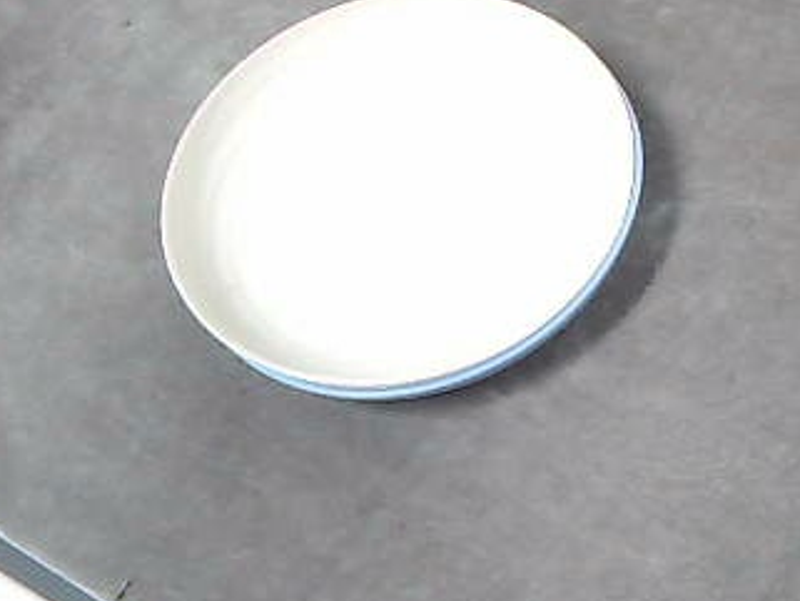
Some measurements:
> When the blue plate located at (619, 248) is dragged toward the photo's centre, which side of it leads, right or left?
left
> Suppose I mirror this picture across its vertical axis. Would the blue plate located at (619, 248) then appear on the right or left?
left
